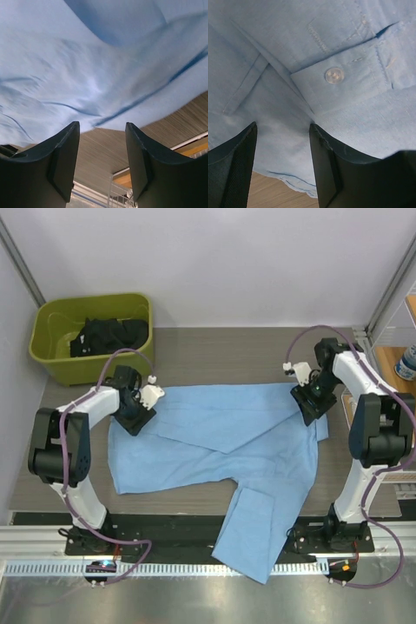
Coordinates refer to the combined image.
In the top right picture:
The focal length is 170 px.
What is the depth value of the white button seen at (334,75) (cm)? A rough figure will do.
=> 12
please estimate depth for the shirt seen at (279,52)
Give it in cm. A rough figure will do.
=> 11
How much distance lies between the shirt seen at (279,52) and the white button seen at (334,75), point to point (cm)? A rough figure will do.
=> 4
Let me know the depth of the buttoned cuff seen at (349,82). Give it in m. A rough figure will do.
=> 0.12
